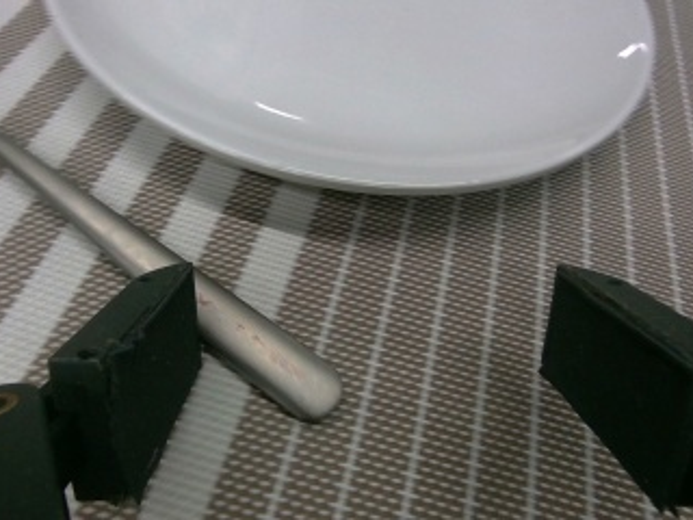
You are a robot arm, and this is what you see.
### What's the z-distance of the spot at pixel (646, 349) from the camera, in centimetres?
It's 6.9 centimetres away.

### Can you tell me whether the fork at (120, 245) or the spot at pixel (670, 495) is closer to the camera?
It's the spot at pixel (670, 495).

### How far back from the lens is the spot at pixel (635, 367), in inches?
Looks like 2.8 inches.

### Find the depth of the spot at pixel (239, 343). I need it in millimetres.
It's 101 millimetres away.

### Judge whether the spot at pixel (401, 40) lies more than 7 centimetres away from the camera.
Yep.

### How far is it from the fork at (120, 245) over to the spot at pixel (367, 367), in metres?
Roughly 0.064 metres.

